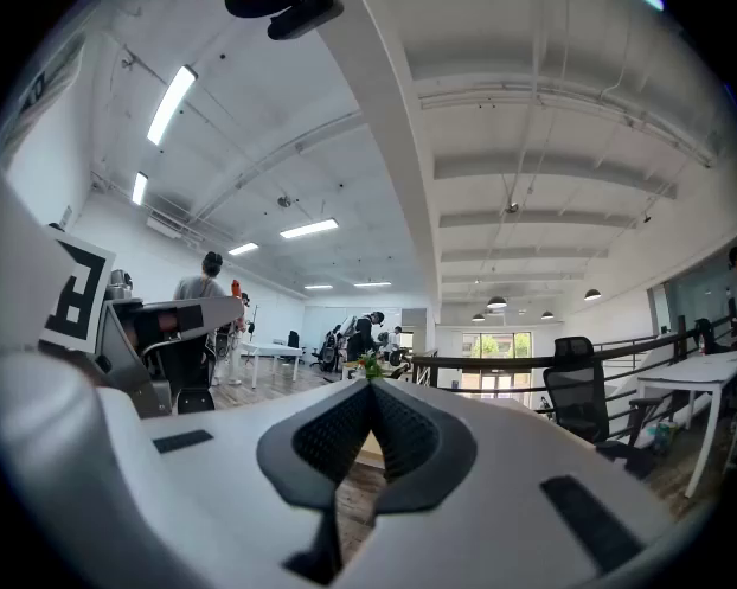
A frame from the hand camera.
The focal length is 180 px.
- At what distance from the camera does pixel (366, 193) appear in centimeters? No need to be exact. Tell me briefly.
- Somewhere near 298 centimetres.
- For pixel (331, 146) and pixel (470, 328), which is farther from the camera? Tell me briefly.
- Looks like pixel (470, 328).
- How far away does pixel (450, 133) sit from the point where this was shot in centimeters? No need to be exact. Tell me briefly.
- Looks like 167 centimetres.
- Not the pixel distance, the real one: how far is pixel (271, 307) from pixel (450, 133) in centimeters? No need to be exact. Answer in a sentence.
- It comes to 674 centimetres.
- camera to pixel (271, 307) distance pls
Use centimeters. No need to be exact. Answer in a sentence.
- It's roughly 598 centimetres from the lens.
